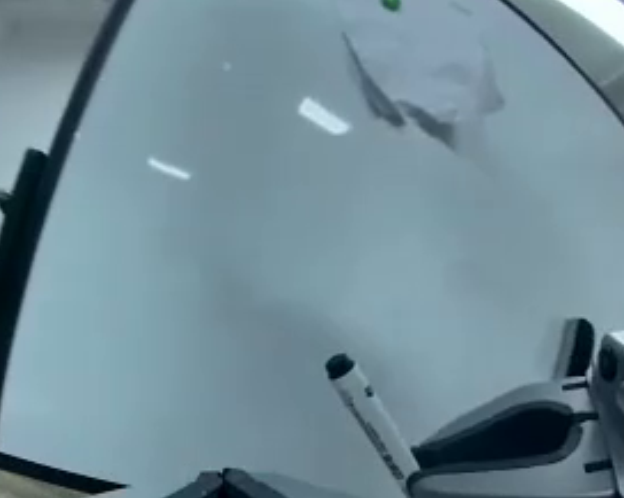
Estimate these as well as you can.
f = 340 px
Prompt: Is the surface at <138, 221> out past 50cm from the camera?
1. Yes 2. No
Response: 2.

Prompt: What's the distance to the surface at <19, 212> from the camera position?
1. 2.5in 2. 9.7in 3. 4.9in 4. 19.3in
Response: 2.

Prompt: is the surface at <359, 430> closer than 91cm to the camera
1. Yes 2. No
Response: 1.

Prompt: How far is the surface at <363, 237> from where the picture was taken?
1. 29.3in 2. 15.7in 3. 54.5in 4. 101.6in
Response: 2.

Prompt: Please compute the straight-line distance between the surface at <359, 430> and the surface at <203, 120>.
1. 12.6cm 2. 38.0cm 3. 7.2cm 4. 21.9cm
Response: 2.

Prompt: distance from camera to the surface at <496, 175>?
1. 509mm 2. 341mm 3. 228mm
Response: 1.

